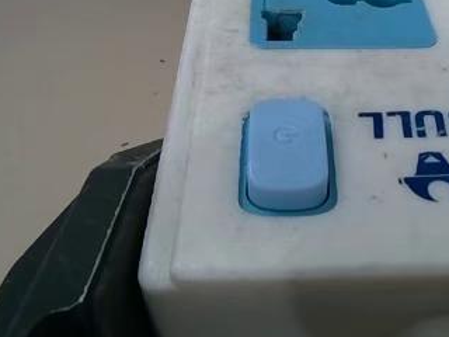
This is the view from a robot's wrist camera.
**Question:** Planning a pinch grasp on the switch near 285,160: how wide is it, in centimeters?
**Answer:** 1.0 cm.

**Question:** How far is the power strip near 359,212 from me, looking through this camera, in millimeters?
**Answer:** 66 mm.

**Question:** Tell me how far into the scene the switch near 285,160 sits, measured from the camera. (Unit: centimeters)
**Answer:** 6.8 cm.

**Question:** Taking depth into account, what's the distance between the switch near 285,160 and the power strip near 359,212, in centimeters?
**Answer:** 1.1 cm.

